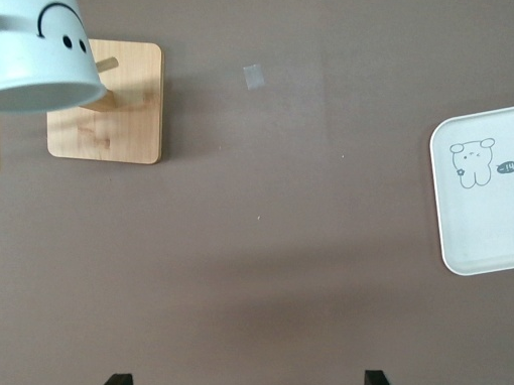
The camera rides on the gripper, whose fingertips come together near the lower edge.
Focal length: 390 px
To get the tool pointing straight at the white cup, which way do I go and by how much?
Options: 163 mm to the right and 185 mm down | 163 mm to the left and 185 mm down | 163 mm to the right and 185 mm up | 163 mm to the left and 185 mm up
163 mm to the left and 185 mm up
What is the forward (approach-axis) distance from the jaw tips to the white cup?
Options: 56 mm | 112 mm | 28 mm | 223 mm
112 mm
